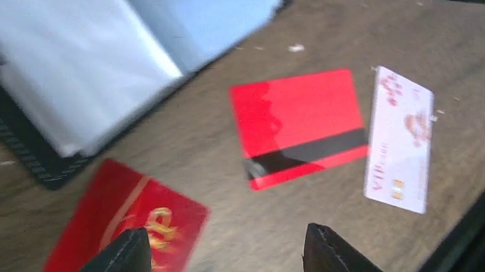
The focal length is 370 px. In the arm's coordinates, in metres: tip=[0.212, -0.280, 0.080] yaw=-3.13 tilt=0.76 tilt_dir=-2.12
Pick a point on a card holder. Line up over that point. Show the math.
Card holder: pixel (1, 84)
Spot straight below the gripper: (153, 225)
Gap right in the image ≈ -0.062 m
Gap up in the image ≈ 0.054 m
Image right, in the arm's axes = (cos(yaw), sin(yaw)) = (cos(-3.13), sin(-3.13)) = (-1.000, -0.012)
Image up, in the arm's axes = (-sin(yaw), cos(yaw)) = (0.012, -1.000)
Move = gap right × image right + gap up × image up = -0.062 × (-1.000, -0.012) + 0.054 × (0.012, -1.000) = (0.063, -0.053) m
New position = tip + move = (0.212, -0.280) + (0.063, -0.053) = (0.275, -0.333) m
Length of the move = √(0.063² + (-0.053)²) = 0.082 m
Lined up already (within 0.02 m)? 0.082 ≥ 0.02, so no
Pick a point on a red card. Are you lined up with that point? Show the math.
Red card: pixel (299, 124)
Spot straight below the gripper: (153, 225)
Gap right in the image ≈ 0.079 m
Gap up in the image ≈ 0.049 m
Image right, in the arm's axes = (cos(yaw), sin(yaw)) = (cos(-3.13), sin(-3.13)) = (-1.000, -0.012)
Image up, in the arm's axes = (-sin(yaw), cos(yaw)) = (0.012, -1.000)
Move = gap right × image right + gap up × image up = 0.079 × (-1.000, -0.012) + 0.049 × (0.012, -1.000) = (-0.078, -0.050) m
New position = tip + move = (0.212, -0.280) + (-0.078, -0.050) = (0.134, -0.330) m
Length of the move = √((-0.078)² + (-0.050)²) = 0.093 m
Lined up (within 0.02 m)? 0.093 ≥ 0.02, so no
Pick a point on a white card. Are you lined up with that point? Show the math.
White card: pixel (403, 103)
Spot straight below the gripper: (153, 225)
Gap right in the image ≈ 0.166 m
Gap up in the image ≈ 0.069 m
Image right, in the arm's axes = (cos(yaw), sin(yaw)) = (cos(-3.13), sin(-3.13)) = (-1.000, -0.012)
Image up, in the arm's axes = (-sin(yaw), cos(yaw)) = (0.012, -1.000)
Move = gap right × image right + gap up × image up = 0.166 × (-1.000, -0.012) + 0.069 × (0.012, -1.000) = (-0.165, -0.071) m
New position = tip + move = (0.212, -0.280) + (-0.165, -0.071) = (0.047, -0.351) m
Length of the move = √((-0.165)² + (-0.071)²) = 0.180 m
Lined up (within 0.02 m)? 0.180 ≥ 0.02, so no
